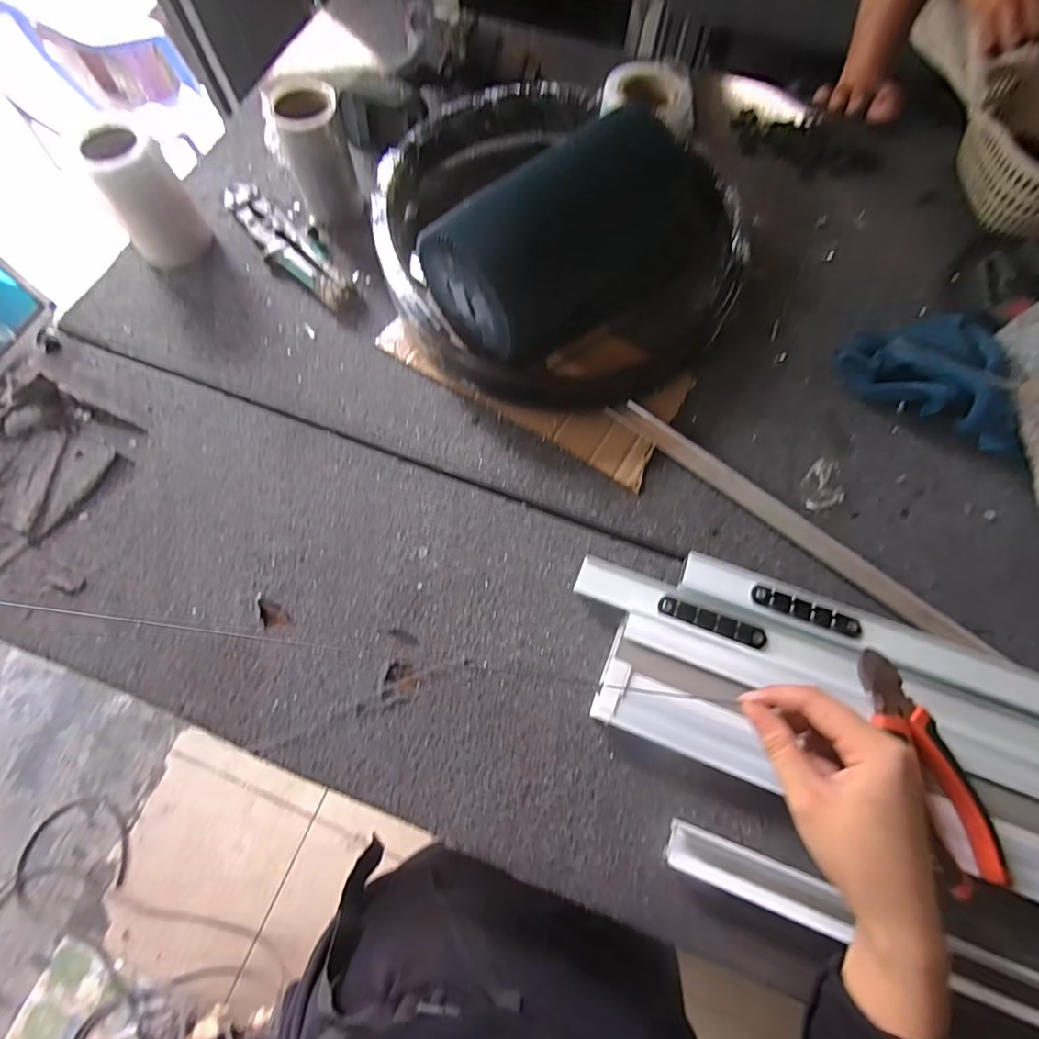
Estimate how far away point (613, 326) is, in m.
0.49
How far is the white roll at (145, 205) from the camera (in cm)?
50.2
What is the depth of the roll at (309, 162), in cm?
51.5
